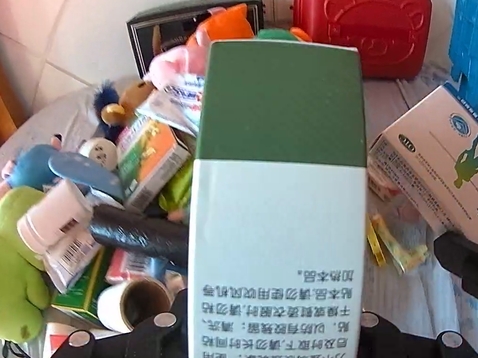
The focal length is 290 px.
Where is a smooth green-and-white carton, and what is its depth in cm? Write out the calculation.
Pixel: (277, 212)
Opposite edges: (188, 259), (363, 264)
Span in pixels = sqrt((363 - 188)**2 + (264 - 259)**2) = 175 px
Physical span ~ 4.0 cm
Depth = focal length * physical span / span in pixels = 290 * 4.0 / 175 = 6.6 cm
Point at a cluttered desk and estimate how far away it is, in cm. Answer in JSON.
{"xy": [427, 297], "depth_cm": 26.3}
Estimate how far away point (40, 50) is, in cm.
55.0
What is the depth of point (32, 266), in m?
0.248
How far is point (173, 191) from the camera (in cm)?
26.9
